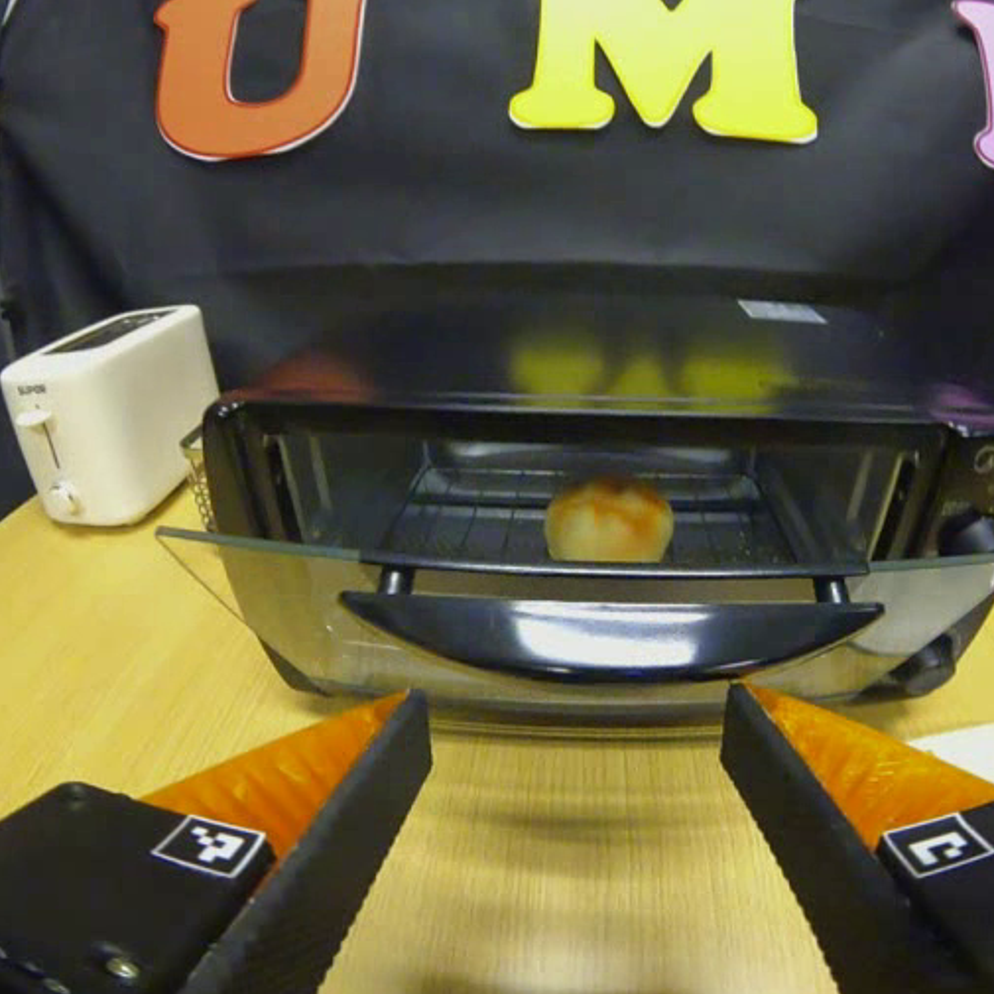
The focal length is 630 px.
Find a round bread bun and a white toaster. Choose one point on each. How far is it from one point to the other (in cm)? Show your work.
Round bread bun: pixel (607, 526), depth ≈ 30.6 cm
White toaster: pixel (109, 394), depth ≈ 37.2 cm
Offset in the image plane ≈ 37.8 cm
Depth offset = 37.2 − 30.6 = 6.6 cm
Distance = √(offset in the image plane² + depth offset²) = √(37.8² + 6.6²) = 38.4 cm
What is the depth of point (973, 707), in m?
0.274
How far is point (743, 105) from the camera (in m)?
0.583
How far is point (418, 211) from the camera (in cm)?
61.2
